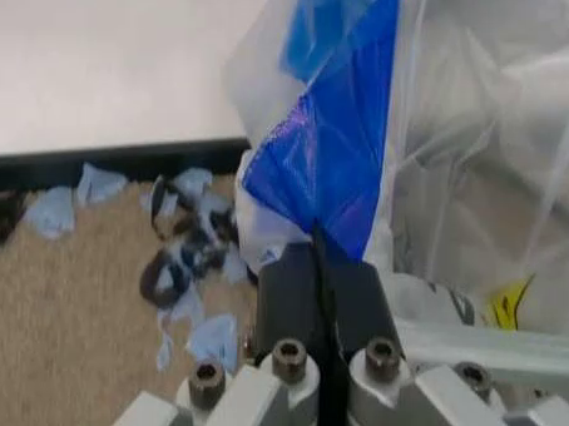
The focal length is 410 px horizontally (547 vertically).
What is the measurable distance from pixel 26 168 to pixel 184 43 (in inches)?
9.24

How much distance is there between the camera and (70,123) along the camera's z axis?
46.4 cm

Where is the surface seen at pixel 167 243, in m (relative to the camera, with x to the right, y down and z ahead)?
(-0.148, 0.030, 0.510)

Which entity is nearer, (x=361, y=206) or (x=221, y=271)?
(x=361, y=206)

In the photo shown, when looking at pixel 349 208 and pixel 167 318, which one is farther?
pixel 167 318

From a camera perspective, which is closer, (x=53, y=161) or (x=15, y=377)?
(x=15, y=377)

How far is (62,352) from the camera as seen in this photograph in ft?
1.445

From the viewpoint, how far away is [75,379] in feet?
1.416

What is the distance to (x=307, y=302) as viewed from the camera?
0.340 ft

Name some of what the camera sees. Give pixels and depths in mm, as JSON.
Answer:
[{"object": "bag", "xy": [332, 161], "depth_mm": 129}]

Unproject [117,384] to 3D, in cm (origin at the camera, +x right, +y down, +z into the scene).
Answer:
(-18.5, 14.2, 43.6)

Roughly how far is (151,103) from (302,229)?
38.5 centimetres

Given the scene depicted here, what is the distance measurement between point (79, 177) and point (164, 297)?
16.1 cm

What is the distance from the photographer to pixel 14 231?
488 millimetres

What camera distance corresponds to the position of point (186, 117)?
495 millimetres

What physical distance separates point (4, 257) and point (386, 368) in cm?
52.9

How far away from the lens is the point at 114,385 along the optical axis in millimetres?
435

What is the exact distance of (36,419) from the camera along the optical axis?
0.408 m
